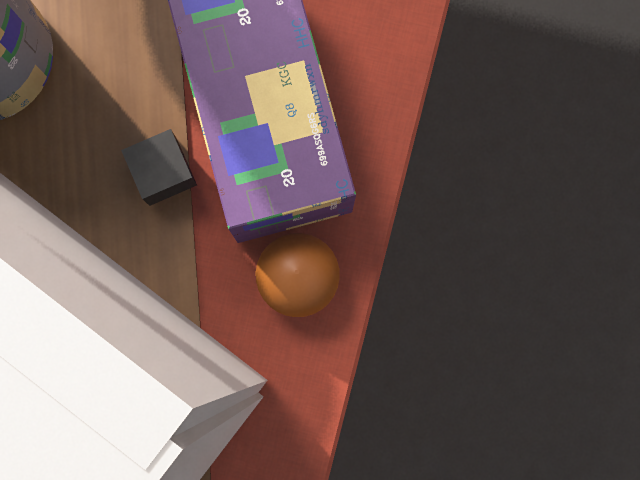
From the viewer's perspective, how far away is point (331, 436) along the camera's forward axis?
24.60 inches

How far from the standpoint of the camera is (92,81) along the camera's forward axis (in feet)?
2.102

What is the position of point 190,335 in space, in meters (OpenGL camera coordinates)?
(-0.053, -0.039, -0.497)

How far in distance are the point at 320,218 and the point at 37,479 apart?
38.5 cm

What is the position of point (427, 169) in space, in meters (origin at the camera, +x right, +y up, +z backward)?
(0.136, 0.090, -1.528)

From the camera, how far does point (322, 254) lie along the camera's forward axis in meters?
0.598

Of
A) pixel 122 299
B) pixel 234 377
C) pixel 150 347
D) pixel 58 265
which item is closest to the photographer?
pixel 150 347

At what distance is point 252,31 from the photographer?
57.5cm

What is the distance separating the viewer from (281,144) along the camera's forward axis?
0.570 m

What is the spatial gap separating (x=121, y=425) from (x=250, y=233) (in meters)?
0.360

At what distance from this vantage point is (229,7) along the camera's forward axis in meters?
0.577

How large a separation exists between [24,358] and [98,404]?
0.060 feet

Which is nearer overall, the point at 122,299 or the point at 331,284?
the point at 122,299

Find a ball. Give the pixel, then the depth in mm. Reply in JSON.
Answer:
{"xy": [297, 275], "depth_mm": 590}

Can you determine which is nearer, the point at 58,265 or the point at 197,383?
the point at 197,383

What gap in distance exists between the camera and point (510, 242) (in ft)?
4.982

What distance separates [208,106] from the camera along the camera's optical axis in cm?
57.2

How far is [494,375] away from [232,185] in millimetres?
988
